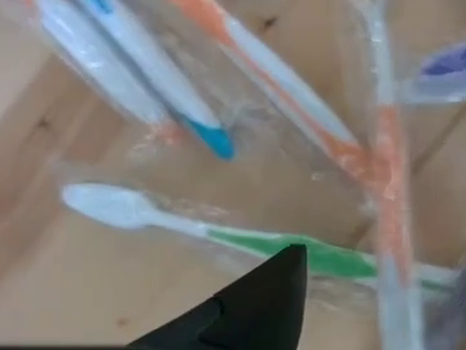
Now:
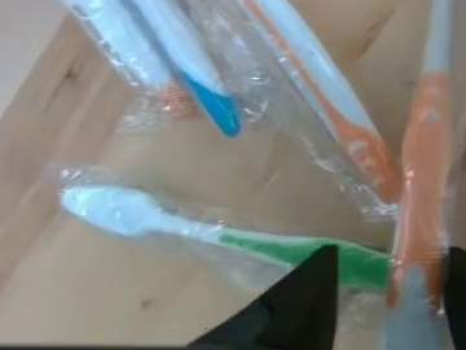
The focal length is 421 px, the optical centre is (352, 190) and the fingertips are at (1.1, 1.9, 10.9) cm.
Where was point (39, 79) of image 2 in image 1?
[12, 124]
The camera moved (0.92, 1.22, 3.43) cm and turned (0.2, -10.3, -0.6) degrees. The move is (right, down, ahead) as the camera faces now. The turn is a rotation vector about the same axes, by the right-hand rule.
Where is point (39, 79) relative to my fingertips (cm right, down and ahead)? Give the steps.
In image 1: (12, 124)
Lens distortion: small
Corrected for the turn = (12, 124) rotated by (-0.2, 10.3, 0.6) degrees = (123, 130)
Parallax in x = 123 - 39 = 84 px
Pixels from centre = 123 - 352 = -229 px
Depth = (focal length * move right - pixels from centre * move ahead) / parallax = (421 * 0.92 - (-229) * 3.43) / 84 = (387.32 - (-785.47)) / 84 = 1172.79 / 84 = 14.0 cm
Right of the camera: about -10.6 cm
Down from the camera: about -3.7 cm
Offset = (right, down, depth) - fingertips = (-10.6, -3.7, 14.0) - (1.1, 1.9, 10.9) = (-11.7, -5.6, 3.1) cm
Would closing now pinch that exact spot? no
